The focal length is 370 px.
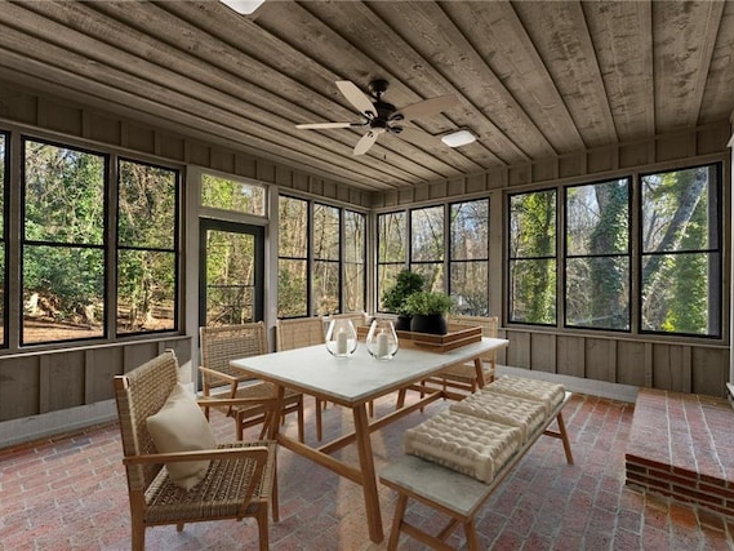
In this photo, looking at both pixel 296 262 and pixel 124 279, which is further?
pixel 296 262

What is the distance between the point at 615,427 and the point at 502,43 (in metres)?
3.39

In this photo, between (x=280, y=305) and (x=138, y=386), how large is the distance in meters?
3.44

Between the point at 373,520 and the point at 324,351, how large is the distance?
1.12 metres

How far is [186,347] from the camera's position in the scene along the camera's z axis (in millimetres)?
3982

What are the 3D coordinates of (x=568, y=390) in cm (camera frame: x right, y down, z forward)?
(242, 138, 458)

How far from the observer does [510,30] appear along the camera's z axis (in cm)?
232

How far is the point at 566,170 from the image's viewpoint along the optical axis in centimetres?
470

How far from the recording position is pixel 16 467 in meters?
2.61

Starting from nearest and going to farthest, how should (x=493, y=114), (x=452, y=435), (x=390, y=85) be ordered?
1. (x=452, y=435)
2. (x=390, y=85)
3. (x=493, y=114)

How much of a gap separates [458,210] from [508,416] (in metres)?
3.92

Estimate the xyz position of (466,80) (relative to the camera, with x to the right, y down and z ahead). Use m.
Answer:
(0.76, -1.50, 2.89)

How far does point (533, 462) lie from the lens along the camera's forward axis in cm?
284

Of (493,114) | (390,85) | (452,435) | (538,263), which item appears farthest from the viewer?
(538,263)

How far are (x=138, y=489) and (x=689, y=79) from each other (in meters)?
4.34

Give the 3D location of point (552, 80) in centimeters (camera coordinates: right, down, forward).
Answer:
(143, -150, 293)

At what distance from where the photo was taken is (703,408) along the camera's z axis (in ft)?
11.4

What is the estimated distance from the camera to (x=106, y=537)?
1930 millimetres

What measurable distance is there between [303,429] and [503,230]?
3655 mm

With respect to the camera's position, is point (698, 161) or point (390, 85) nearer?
point (390, 85)

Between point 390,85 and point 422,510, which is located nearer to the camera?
point 422,510

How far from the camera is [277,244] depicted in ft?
16.3

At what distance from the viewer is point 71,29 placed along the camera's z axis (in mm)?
2245
